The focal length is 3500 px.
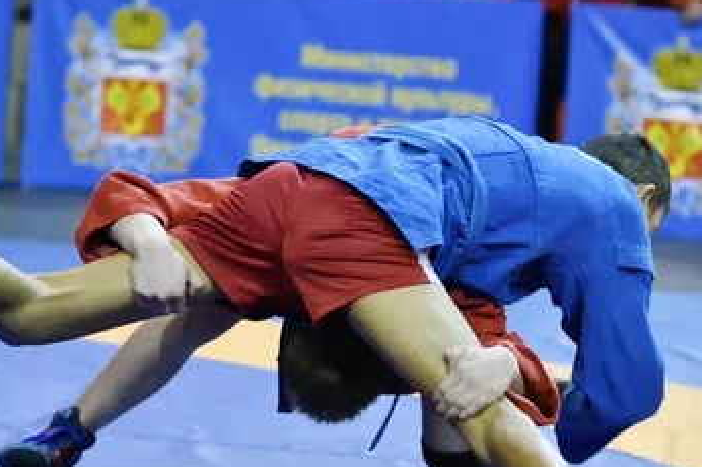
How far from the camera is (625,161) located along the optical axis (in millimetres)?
7556

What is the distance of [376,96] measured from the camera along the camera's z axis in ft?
54.9

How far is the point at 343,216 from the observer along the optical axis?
6903 mm

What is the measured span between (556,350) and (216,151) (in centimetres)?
564

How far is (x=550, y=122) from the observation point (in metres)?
17.3

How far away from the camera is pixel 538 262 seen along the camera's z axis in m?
7.17

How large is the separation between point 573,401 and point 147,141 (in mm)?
10030

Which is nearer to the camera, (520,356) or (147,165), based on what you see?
(520,356)

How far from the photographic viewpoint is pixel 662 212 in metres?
7.72

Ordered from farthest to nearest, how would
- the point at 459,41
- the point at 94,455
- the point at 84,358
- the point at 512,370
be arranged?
the point at 459,41 → the point at 84,358 → the point at 94,455 → the point at 512,370

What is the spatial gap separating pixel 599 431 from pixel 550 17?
10706 mm

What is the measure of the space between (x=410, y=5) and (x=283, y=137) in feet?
2.93

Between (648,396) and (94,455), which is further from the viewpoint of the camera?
(94,455)

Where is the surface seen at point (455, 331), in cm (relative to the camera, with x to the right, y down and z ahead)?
(20, 19, 662)

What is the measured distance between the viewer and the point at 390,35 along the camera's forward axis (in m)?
16.7

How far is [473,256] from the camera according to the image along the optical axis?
7194 mm

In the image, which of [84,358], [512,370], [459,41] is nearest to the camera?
[512,370]

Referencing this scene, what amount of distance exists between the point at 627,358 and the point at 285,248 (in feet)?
2.36

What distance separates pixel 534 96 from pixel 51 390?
774 cm

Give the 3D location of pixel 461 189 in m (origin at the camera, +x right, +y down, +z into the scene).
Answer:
(0.22, -0.09, 7.04)

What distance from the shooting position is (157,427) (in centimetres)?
879

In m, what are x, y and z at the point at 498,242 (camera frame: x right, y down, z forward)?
(0.30, 0.02, 7.10)

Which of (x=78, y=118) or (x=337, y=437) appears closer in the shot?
(x=337, y=437)
